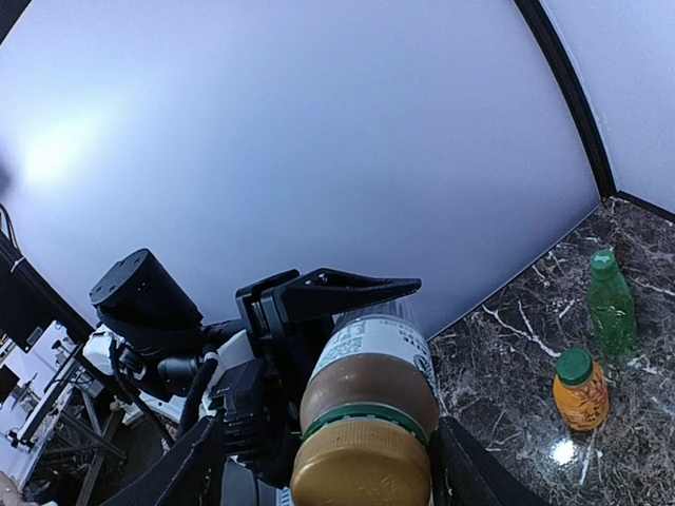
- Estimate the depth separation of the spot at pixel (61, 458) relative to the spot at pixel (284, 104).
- 181.6cm
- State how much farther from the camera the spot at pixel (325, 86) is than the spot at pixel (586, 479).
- 21.3cm
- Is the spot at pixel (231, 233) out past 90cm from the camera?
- No
